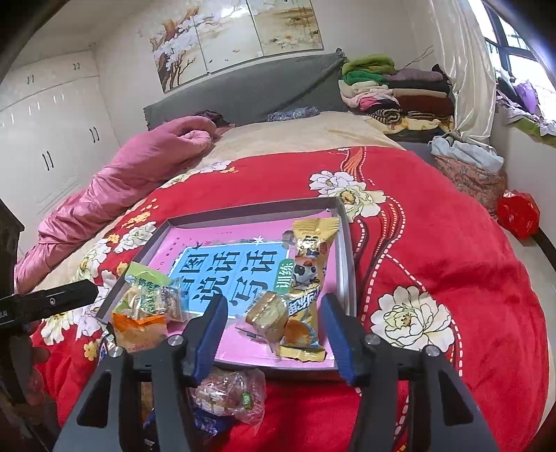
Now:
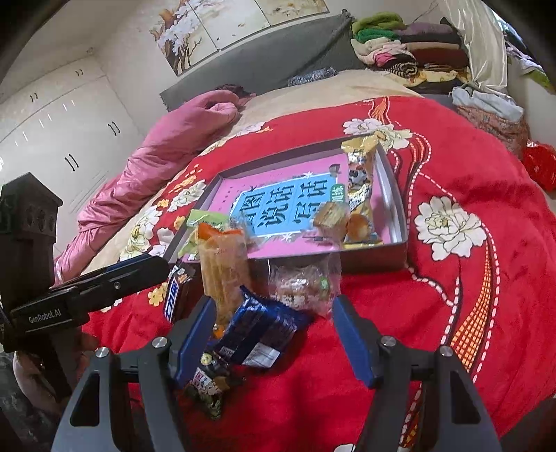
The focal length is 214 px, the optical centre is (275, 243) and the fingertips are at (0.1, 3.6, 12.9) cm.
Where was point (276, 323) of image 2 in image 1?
[194, 427]
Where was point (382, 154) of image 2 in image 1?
[346, 228]
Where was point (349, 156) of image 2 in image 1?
[299, 245]
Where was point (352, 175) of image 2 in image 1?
[297, 271]
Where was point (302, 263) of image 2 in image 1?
[227, 367]
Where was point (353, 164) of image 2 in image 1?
[301, 257]
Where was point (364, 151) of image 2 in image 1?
[318, 239]
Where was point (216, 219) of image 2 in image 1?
[154, 279]
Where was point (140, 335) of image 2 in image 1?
[77, 384]
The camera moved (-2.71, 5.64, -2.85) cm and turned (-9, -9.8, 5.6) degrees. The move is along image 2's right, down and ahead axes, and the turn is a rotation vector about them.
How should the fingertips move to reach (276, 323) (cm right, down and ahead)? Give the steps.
In image 1: (194, 427)
Lens distortion: too large to triangulate
Depth ≈ 15.5 cm
Right of the camera ≈ 0.1 cm
Down from the camera ≈ 6.1 cm
Offset = (right, down, depth) − fingertips = (0.1, 6.1, 15.5) − (0.1, 3.6, 12.9) = (0.0, 2.5, 2.6) cm
Would closing now pinch that exact spot? no
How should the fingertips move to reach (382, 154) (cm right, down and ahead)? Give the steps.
In image 1: (346, 228)
Lens distortion: too large to triangulate
Depth ≈ 23.5 cm
Right of the camera ≈ 13.9 cm
Down from the camera ≈ -11.5 cm
Offset = (right, down, depth) − fingertips = (13.9, -11.5, 23.5) − (0.1, 3.6, 12.9) = (13.8, -15.1, 10.6) cm
Would closing now pinch that exact spot? no
